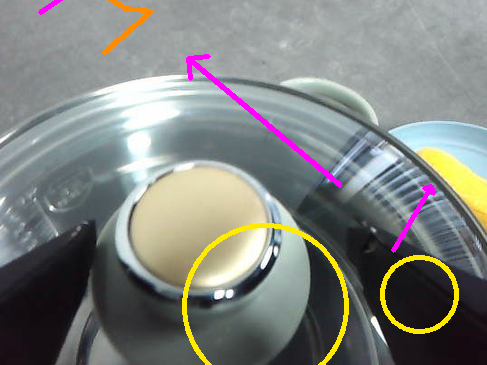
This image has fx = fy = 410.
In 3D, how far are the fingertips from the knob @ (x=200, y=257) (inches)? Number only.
1.0
